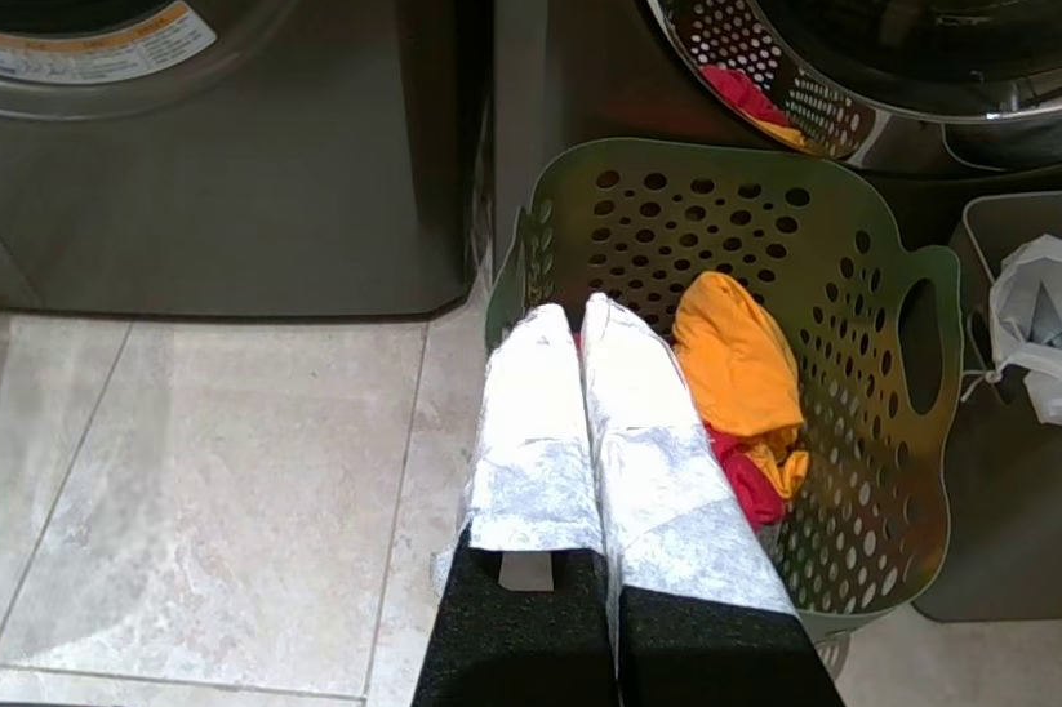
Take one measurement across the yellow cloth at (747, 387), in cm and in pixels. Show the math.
Real size ≈ 21.0 cm
Edges: (703, 273), (790, 497)
Size in the image = √((790 - 703)² + (497 - 273)²) = 240 px
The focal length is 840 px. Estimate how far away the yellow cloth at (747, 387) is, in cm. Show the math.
Distance = focal length · real size / size in the image = 840 · 21.0 / 240 = 73.5 cm
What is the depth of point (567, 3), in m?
0.595
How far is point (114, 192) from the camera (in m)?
0.764
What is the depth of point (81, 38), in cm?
67.1
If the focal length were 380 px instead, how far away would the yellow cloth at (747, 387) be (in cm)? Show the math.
Distance = focal length · real size / size in the image = 380 · 21.0 / 240 = 33.2 cm
